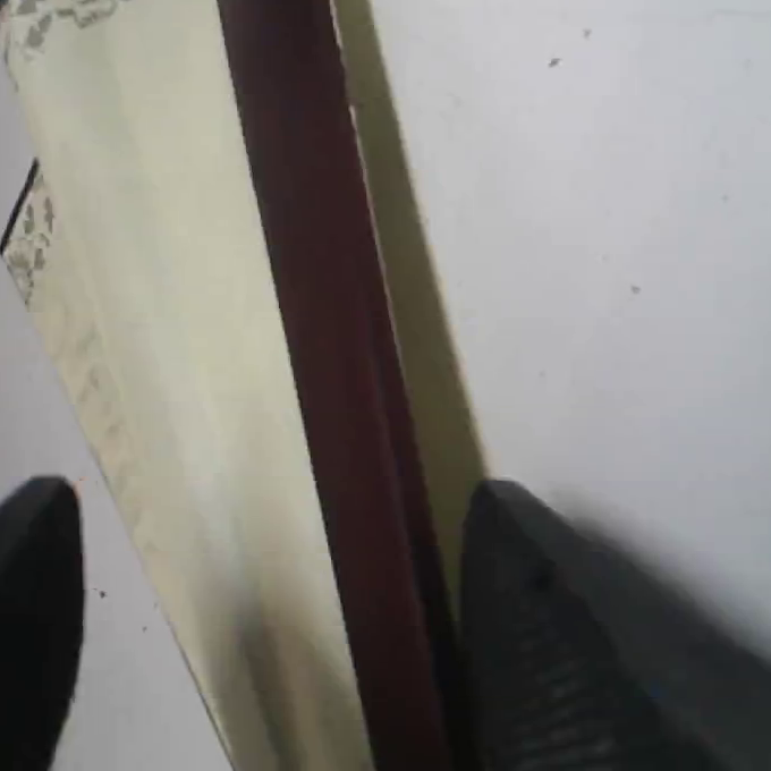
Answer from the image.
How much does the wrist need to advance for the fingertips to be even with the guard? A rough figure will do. 35 millimetres
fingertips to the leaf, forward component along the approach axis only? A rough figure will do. 72 millimetres
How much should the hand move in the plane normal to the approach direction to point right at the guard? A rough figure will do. 5 millimetres to the right; 28 millimetres up
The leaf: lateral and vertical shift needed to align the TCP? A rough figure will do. 18 millimetres to the left; 8 millimetres up
